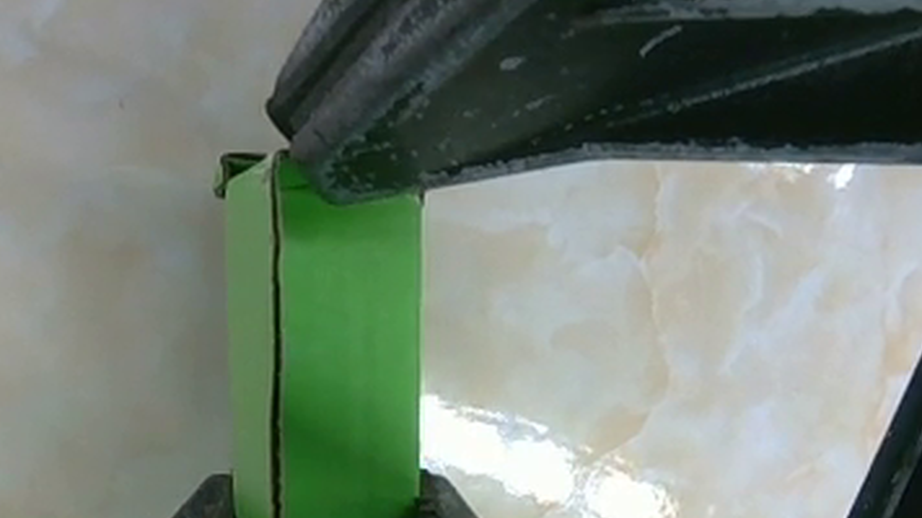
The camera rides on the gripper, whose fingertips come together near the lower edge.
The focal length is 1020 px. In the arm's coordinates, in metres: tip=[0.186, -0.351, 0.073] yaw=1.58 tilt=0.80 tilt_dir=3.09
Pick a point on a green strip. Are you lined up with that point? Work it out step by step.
Green strip: pixel (325, 278)
Where the gripper would land if lowered vertically: (330, 502)
Gap right in the picture ≈ -0.002 m
Gap up in the picture ≈ 0.033 m
Picture right, in the arm's axes = (cos(yaw), sin(yaw)) = (cos(1.58), sin(1.58)) = (-0.009, 1.000)
Picture up, in the arm's axes = (-sin(yaw), cos(yaw)) = (-1.000, -0.009)
Move = gap right * picture right + gap up * picture up = -0.002 * (-0.009, 1.000) + 0.033 * (-1.000, -0.009) = (-0.033, -0.002) m
Goal = tip + move = (0.186, -0.351) + (-0.033, -0.002) = (0.153, -0.353) m
Length of the move = sqrt((-0.033)^2 + (-0.002)^2) = 0.033 m
Lined up (within 0.02 m)? 0.033 >= 0.02, so no
